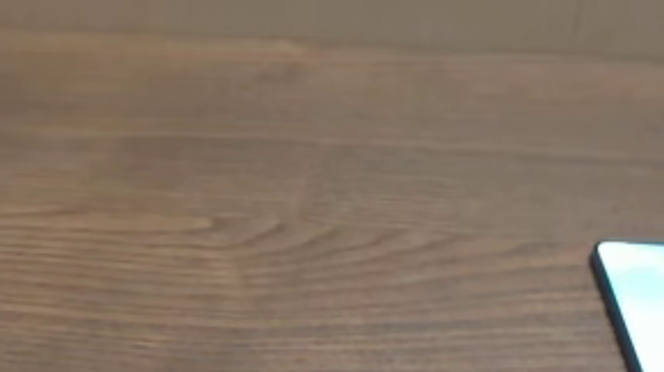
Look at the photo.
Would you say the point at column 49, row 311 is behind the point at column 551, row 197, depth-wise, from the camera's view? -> No
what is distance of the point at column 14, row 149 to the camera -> Maybe 46.4 cm.
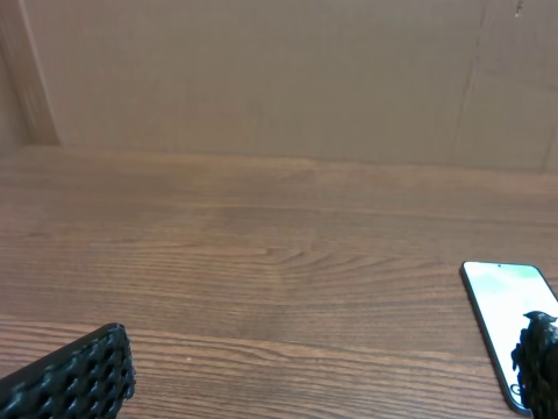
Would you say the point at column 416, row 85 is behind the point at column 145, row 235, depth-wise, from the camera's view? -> Yes
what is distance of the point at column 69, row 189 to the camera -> Maybe 55.3 cm.
